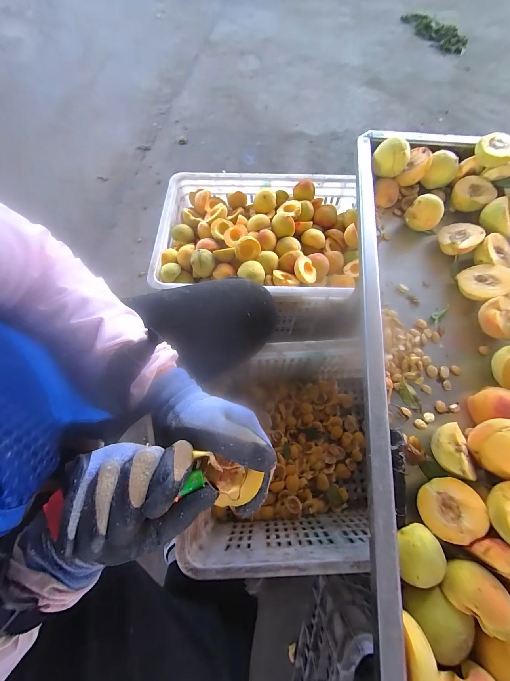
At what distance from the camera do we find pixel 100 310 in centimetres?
25.7

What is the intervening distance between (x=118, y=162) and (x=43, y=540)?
58.91 inches

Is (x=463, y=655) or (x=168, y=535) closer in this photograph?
(x=168, y=535)

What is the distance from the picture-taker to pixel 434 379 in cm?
35.0

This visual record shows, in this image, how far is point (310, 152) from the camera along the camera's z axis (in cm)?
114.1

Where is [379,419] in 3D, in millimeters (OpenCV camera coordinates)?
(137, 86, 283)

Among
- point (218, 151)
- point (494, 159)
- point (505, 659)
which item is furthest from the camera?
point (218, 151)

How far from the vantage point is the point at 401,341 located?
14.29 inches

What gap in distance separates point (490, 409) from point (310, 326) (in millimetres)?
476

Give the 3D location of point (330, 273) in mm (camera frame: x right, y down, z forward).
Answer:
(195, -171, 661)

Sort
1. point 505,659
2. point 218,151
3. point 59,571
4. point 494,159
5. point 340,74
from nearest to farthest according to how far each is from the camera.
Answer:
point 59,571 → point 505,659 → point 494,159 → point 218,151 → point 340,74

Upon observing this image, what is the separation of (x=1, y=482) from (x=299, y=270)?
0.552m

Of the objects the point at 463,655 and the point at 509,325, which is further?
the point at 509,325

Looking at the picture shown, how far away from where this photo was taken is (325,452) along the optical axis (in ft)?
2.207

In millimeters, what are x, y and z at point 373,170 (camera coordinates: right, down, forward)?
(208, -297, 451)

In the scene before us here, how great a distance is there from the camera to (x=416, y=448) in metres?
0.314

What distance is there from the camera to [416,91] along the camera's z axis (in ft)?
4.528

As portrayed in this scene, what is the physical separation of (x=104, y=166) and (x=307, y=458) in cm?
144.7

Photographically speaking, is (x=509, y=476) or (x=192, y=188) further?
(x=192, y=188)

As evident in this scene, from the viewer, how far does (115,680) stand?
232 mm

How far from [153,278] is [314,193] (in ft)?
1.559

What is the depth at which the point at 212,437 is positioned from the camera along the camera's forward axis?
8.35 inches

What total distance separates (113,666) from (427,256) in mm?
649
